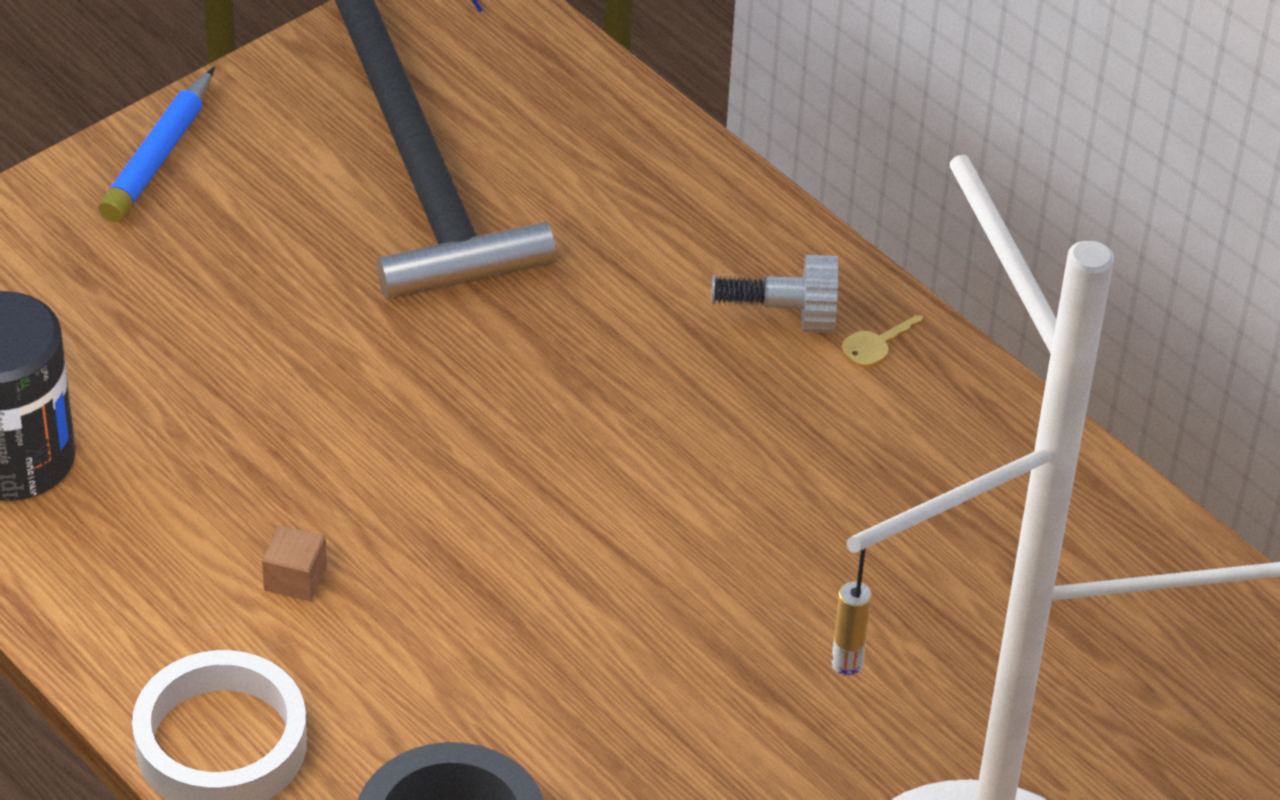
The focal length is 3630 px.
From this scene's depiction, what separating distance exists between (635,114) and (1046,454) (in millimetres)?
763

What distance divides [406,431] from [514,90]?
0.31 meters

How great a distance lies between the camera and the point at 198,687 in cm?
205.6

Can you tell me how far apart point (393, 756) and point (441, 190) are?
1.415 feet

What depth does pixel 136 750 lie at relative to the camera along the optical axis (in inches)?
79.39

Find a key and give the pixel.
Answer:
(873, 344)

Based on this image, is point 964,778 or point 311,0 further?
point 311,0

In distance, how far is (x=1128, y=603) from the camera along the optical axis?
83.83 inches

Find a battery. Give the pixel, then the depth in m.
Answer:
(851, 629), 1.610 m

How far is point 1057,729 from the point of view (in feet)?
6.77

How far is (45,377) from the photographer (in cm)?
209.2

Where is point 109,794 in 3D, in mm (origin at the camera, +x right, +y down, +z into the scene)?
(-454, 337, 3106)

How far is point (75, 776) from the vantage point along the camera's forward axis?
3118 mm

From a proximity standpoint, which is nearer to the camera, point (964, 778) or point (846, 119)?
point (964, 778)

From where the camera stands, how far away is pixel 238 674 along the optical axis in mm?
2051

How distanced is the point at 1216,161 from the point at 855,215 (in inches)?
17.26

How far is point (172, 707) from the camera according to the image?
6.732 ft

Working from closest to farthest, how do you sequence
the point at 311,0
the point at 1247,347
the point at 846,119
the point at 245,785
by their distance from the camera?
1. the point at 245,785
2. the point at 1247,347
3. the point at 846,119
4. the point at 311,0

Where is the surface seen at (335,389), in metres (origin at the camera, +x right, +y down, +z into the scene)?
(-0.186, -0.006, 2.224)
